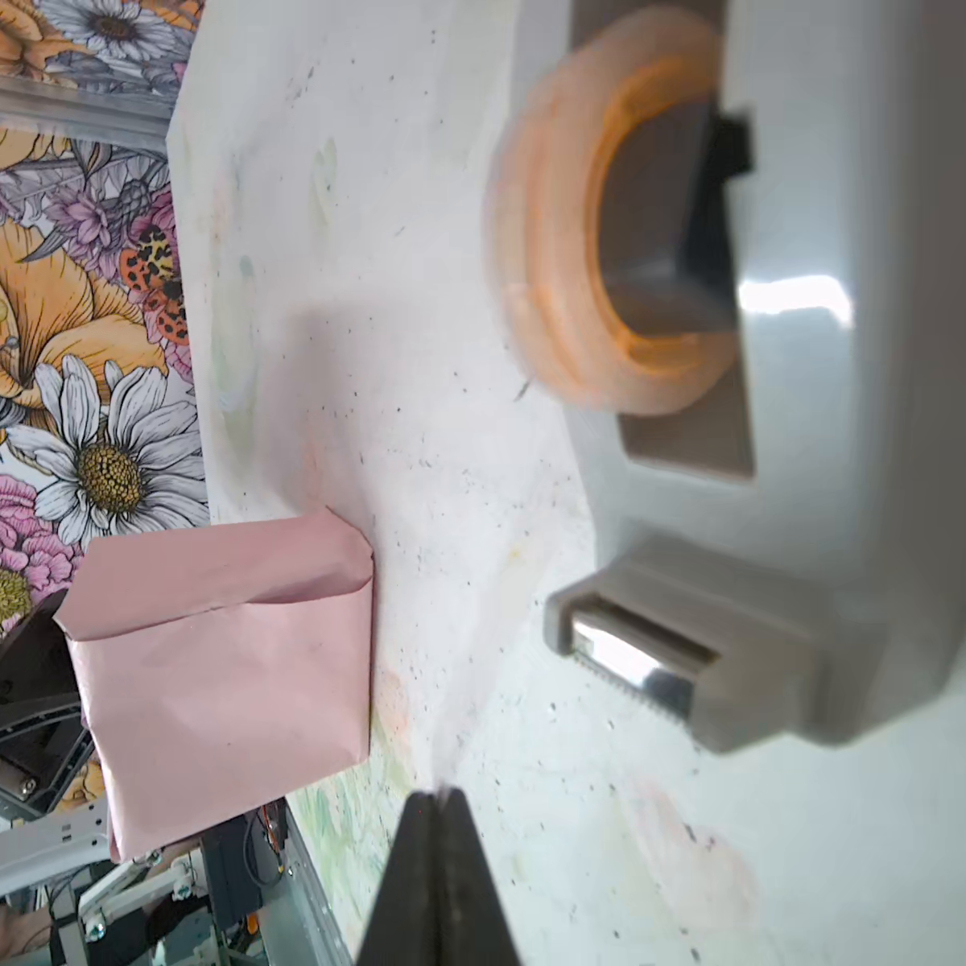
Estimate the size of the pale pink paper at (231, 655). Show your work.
True span ~ 14.5 cm
Endpoints: (200, 529), (268, 800)
Apparent span = sqrt((268 - 200)**2 + (800 - 529)**2) = 279 px
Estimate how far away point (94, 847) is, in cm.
56.6
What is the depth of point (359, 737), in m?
0.32
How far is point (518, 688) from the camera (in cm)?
18.6
